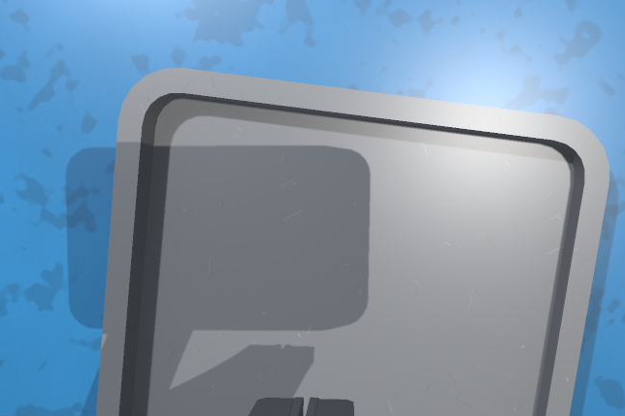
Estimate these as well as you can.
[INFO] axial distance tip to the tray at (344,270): 6.8 centimetres
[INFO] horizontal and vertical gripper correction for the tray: 0.4 centimetres to the right, 1.0 centimetres up
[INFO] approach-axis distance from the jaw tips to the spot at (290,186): 6.9 centimetres
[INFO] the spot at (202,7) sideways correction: 3.6 centimetres to the left
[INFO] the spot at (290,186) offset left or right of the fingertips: 1.1 centimetres to the left
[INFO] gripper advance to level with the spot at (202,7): 7.5 centimetres
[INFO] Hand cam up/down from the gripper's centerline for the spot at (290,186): Up
